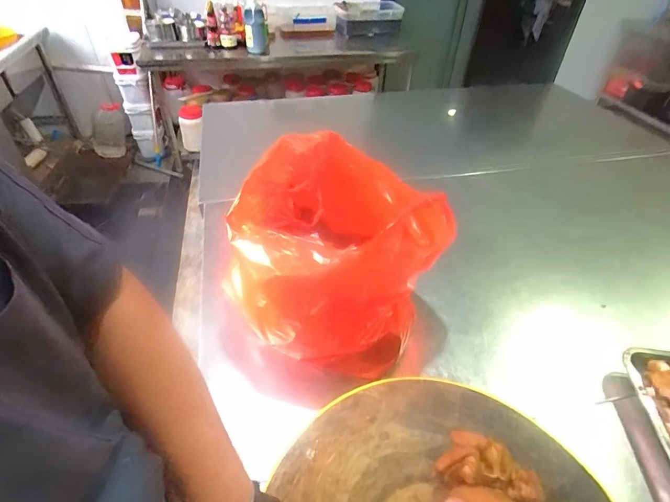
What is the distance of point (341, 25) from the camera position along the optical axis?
241.0 centimetres

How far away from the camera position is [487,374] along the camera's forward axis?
757 mm

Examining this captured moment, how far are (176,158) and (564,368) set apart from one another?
2496mm

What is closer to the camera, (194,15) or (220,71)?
(194,15)

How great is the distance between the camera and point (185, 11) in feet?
7.290

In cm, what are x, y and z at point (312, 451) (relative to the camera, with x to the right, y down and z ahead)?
(-3.2, 28.9, 55.9)

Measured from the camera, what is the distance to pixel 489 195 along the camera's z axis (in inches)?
44.70

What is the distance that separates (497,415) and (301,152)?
58.1 cm

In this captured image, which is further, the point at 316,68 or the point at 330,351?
the point at 316,68

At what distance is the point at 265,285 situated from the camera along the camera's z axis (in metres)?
0.636

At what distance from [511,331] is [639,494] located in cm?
31.7

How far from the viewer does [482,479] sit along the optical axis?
47.8 cm

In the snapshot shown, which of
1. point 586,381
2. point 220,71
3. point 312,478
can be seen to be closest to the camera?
point 312,478

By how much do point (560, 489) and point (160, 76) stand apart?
8.365 ft

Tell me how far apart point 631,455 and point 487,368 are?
0.816 ft

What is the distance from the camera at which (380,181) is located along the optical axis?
819 mm

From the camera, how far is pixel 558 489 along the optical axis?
1.712 ft

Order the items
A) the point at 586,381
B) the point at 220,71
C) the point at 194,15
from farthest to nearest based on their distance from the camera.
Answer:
the point at 220,71 → the point at 194,15 → the point at 586,381

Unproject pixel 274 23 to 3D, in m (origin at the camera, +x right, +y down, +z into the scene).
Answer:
(-0.370, -1.384, 2.349)

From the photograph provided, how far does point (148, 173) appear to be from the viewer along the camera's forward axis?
261.1 cm

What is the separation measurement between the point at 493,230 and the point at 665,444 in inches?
21.90

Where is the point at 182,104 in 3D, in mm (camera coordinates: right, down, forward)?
(-932, -897, 2372)
